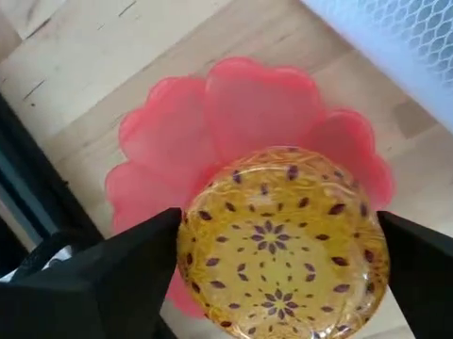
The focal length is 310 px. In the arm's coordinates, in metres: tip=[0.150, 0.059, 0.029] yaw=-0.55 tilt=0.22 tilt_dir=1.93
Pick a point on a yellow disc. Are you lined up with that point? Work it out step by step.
Yellow disc: pixel (282, 239)
Where the gripper would land: (279, 225)
Error right in the image ≈ 0.003 m
Error up in the image ≈ 0.008 m (measured parallel to the ground, though from here the point appears below the landing spot)
Image right, in the arm's axes = (cos(yaw), sin(yaw)) = (cos(-0.55), sin(-0.55)) = (0.853, -0.523)
Image up, in the arm's axes = (-sin(yaw), cos(yaw)) = (0.523, 0.853)
Move = error right × image right + error up × image up = 0.003 × (0.853, -0.523) + 0.008 × (0.523, 0.853) = (0.007, 0.005) m
New position = tip + move = (0.150, 0.059) + (0.007, 0.005) = (0.157, 0.064) m
Distance to move = √(0.007² + 0.005²) = 0.009 m
Lined up (within 0.02 m)? 0.009 < 0.02, so yes
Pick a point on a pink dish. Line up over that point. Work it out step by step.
Pink dish: pixel (228, 112)
Where the gripper would land: (279, 225)
Error right in the image ≈ -0.025 m
Error up in the image ≈ 0.040 m
Image right, in the arm's axes = (cos(yaw), sin(yaw)) = (cos(-0.55), sin(-0.55)) = (0.853, -0.523)
Image up, in the arm's axes = (-sin(yaw), cos(yaw)) = (0.523, 0.853)
Move = error right × image right + error up × image up = -0.025 × (0.853, -0.523) + 0.040 × (0.523, 0.853) = (0.000, 0.047) m
New position = tip + move = (0.150, 0.059) + (0.000, 0.047) = (0.150, 0.106) m
Distance to move = √(0.000² + 0.047²) = 0.047 m
Lined up before the move (within 0.02 m)? 0.047 ≥ 0.02, so no
